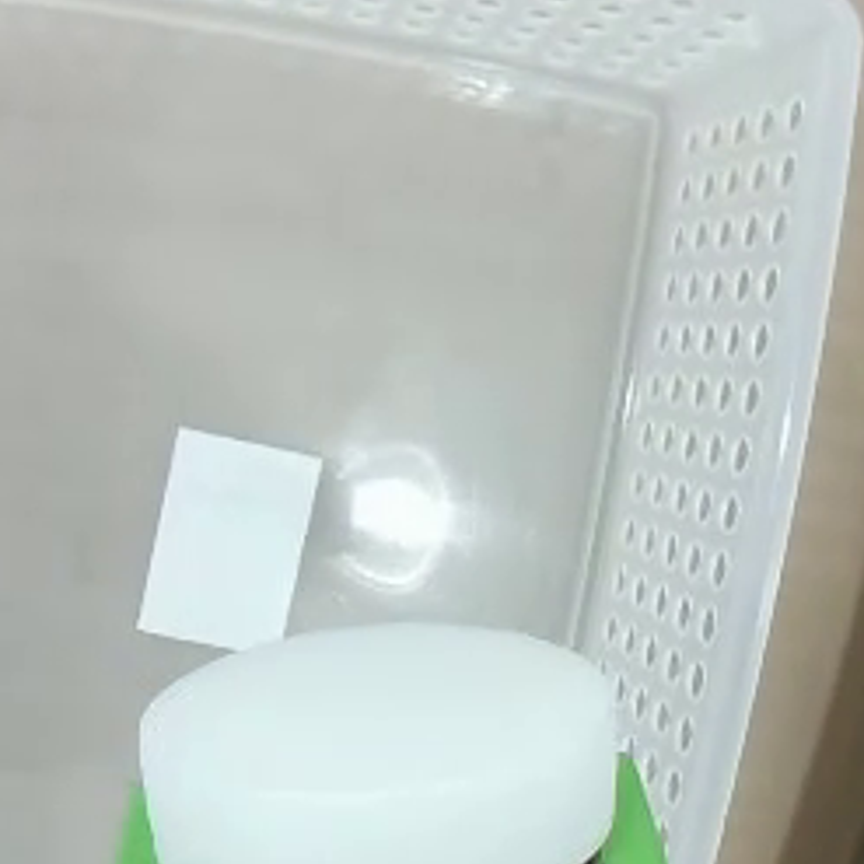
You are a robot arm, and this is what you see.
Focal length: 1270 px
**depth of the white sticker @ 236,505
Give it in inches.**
The distance from the camera to the white sticker @ 236,505 is 11.7 inches.

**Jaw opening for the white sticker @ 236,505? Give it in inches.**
The width across the white sticker @ 236,505 works out to 1.3 inches.

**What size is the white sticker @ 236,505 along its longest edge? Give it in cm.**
Tip to tip, the white sticker @ 236,505 measures about 4.8 centimeters.

